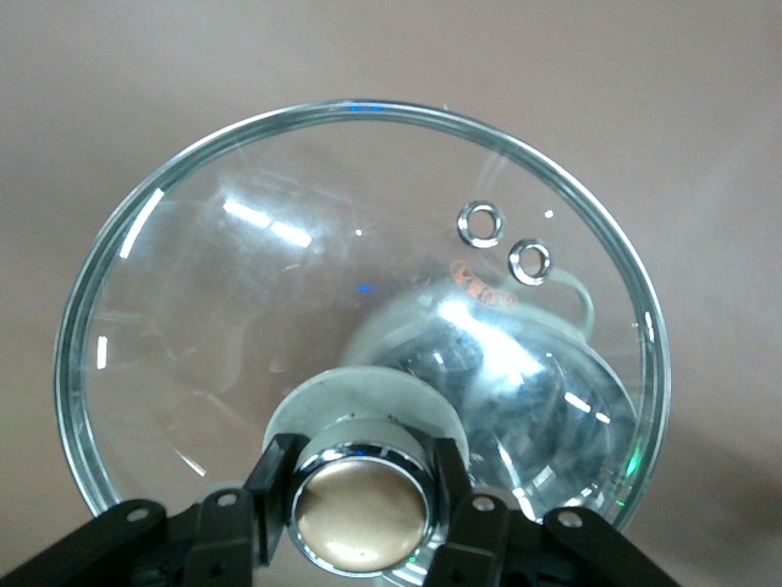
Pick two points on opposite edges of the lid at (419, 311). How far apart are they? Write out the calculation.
Physical size ≈ 22.3 cm
Opposite edges: (68, 302), (662, 318)
Size in the image = √((662 − 68)² + (318 − 302)²) = 594 px
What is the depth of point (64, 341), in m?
0.17
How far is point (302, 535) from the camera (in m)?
0.14
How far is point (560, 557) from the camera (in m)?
0.10
